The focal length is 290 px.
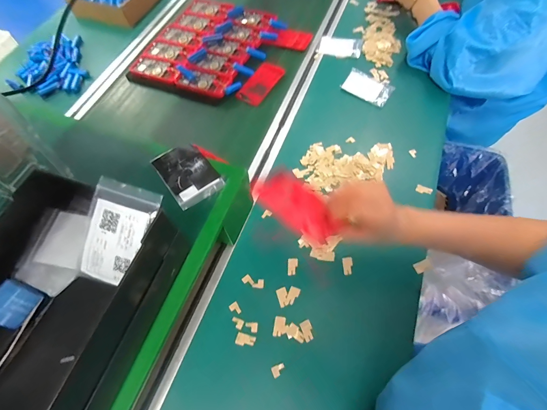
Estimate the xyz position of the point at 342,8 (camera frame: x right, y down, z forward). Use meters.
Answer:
(0.184, -0.523, 0.778)

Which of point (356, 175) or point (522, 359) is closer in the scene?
point (522, 359)

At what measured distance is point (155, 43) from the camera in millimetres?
735

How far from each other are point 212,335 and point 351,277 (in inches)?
9.13

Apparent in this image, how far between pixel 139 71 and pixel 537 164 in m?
1.064

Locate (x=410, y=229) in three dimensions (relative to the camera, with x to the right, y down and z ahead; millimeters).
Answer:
(177, 32, 377)

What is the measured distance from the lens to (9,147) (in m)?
0.289

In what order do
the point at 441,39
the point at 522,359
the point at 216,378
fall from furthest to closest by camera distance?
the point at 441,39 → the point at 216,378 → the point at 522,359

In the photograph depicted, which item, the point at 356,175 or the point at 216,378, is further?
the point at 356,175

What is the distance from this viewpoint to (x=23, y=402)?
1.120 feet

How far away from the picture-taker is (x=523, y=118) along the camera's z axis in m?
0.758

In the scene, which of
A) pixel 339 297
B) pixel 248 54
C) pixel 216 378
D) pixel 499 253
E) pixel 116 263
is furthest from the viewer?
pixel 248 54

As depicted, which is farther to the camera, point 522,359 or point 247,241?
point 247,241

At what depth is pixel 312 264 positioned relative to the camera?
478 mm

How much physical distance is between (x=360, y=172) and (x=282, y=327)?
307 millimetres

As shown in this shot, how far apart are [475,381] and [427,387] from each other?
5.1 centimetres

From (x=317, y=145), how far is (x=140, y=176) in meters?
0.332

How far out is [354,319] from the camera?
0.443 metres

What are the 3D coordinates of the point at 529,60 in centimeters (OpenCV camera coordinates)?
(51.3, -29.0, 58.7)

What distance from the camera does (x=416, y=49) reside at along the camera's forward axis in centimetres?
65.2

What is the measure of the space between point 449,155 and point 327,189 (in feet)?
1.404

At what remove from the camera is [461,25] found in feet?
1.871

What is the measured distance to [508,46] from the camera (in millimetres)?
551
